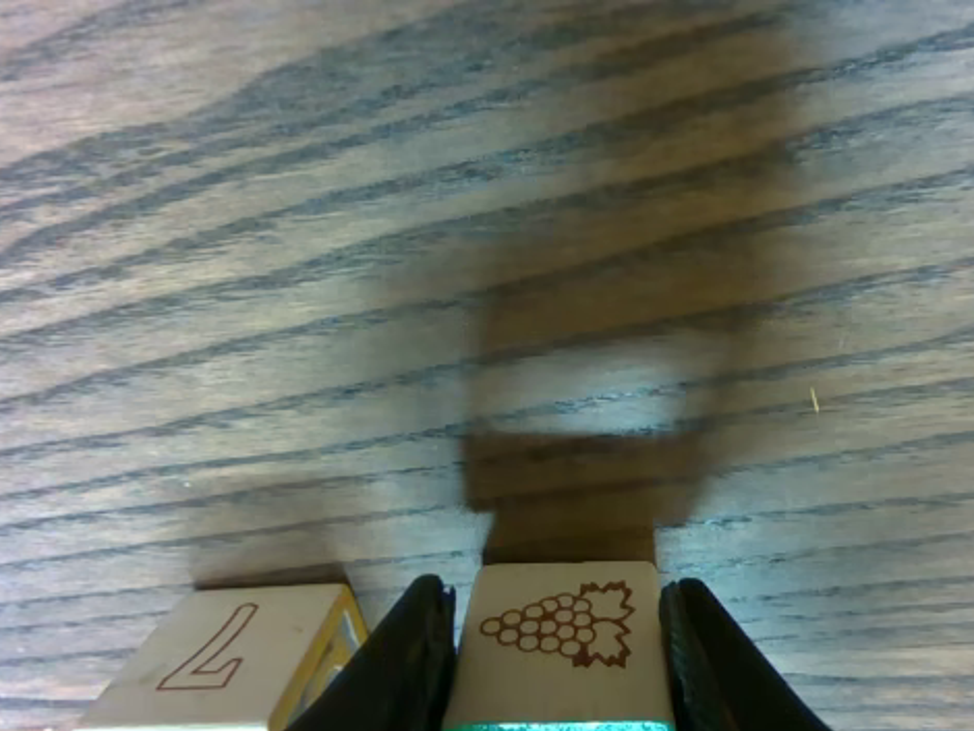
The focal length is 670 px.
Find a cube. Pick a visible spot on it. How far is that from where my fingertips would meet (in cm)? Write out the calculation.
Where the fingertips would meet: pixel (578, 616), depth ~ 9.5 cm
Cube: pixel (560, 680), depth ~ 8.2 cm
Ahead = object depth - fingertip depth = 8.2 - 9.5 = -1.3 cm
Right of the fingertips ~ -0.2 cm
Down from the fingertips ~ 0.3 cm
Total distance = sqrt(ahead**2 + right**2 + down**2) = sqrt((-1.3)**2 + (-0.2)**2 + 0.3**2) = 1.3 cm
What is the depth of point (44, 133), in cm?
8.8
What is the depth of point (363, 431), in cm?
10.3
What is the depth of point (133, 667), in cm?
10.3
